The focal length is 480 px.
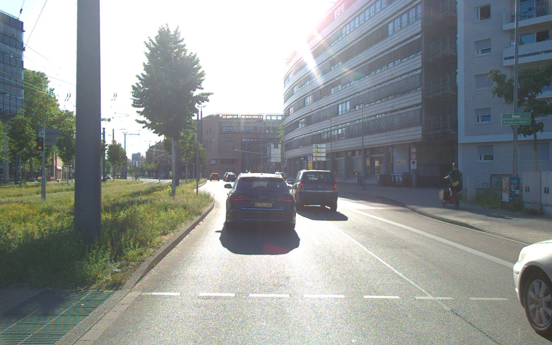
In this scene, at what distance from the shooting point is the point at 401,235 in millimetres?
12582

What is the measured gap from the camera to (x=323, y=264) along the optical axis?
8381 mm

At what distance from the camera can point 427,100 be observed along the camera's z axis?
46531 mm

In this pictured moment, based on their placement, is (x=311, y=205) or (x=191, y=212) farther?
(x=311, y=205)

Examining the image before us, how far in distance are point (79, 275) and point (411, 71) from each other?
45690 mm

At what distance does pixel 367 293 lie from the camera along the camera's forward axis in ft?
21.3

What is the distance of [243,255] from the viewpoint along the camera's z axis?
919 cm

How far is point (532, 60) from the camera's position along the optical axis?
123 feet

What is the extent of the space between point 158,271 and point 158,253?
890 millimetres

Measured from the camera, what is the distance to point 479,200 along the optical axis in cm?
2339

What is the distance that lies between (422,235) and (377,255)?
3.53m

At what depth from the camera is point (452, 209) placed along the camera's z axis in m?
19.8

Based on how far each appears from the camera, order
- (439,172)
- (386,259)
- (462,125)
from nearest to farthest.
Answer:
(386,259) < (462,125) < (439,172)

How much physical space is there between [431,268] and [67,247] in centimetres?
581

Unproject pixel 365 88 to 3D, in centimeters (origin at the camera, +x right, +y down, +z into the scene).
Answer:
(1074, -972, 5808)

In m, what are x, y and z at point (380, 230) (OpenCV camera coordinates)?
(2.99, 1.57, 13.81)

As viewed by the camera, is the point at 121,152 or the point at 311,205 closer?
the point at 311,205

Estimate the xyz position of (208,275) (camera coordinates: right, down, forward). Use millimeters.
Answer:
(-1028, 1490, 7371)

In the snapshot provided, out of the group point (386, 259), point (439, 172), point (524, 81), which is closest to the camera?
point (386, 259)

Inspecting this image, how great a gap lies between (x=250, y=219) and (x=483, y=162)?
35254 mm

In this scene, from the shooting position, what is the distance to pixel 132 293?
6.21 metres

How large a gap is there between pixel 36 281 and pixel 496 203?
19486 mm

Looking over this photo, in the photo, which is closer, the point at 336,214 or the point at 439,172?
the point at 336,214
